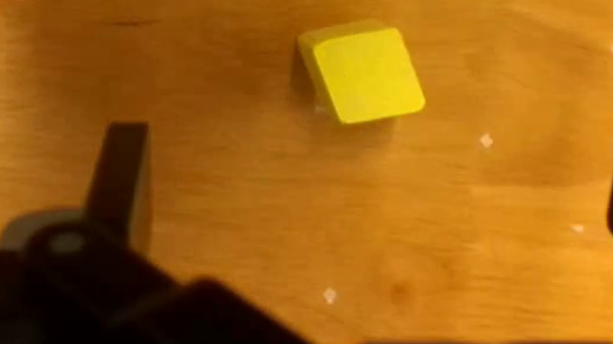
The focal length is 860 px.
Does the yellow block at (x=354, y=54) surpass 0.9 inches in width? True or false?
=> True
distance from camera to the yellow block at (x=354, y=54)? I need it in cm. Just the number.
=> 30.3
